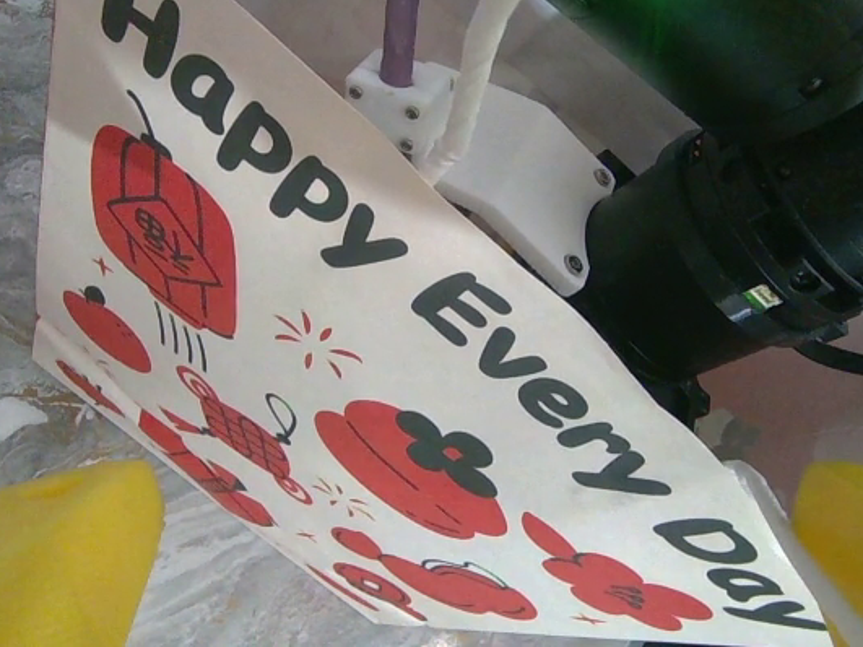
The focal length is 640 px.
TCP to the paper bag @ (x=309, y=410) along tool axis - 7.2 cm
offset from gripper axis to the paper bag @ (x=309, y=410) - 4.6 cm left, 4.3 cm down
